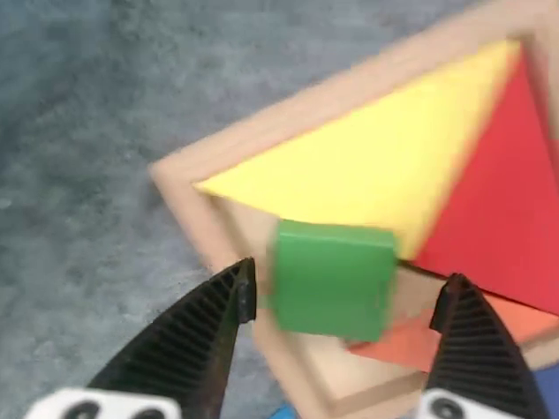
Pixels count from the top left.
Work out how far point (411, 202) is from the camera's viewpoint. Give it in mm. A rough figure will do. Leave out the unit. Answer: 120
If I'm looking through this camera, how far away is the red triangle at pixel (501, 201) in mm? A rough figure will do. Leave out the unit. Answer: 120
The yellow triangle at pixel (377, 175) is how far from the camera in mm? A rough figure will do. Leave out the unit. Answer: 117
How far is point (63, 144) from me, looking through this camera in mm? A rough figure will do. Leave out the unit. Answer: 123
What's the camera's distance to the green square at pixel (333, 279) in mm? A rough figure will do. Leave out the unit. Answer: 121
which one is more distant the square wooden tray at pixel (289, 113) or point (28, 243) Answer: point (28, 243)
